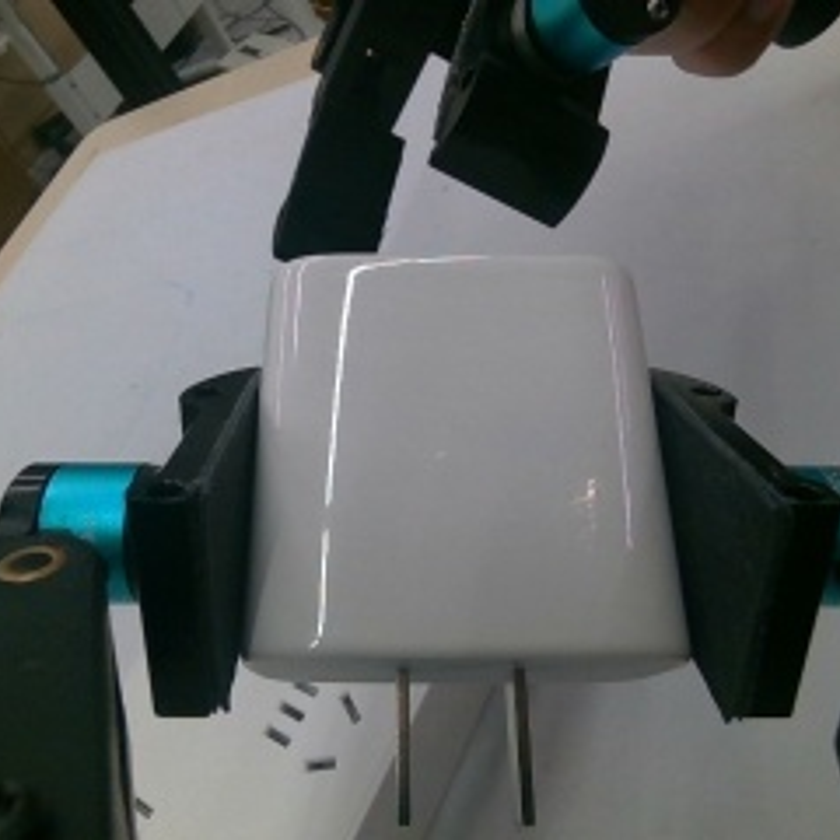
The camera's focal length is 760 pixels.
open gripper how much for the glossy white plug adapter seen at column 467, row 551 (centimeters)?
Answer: ~4.8 cm
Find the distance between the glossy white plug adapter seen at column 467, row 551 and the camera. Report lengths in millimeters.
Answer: ~87 mm
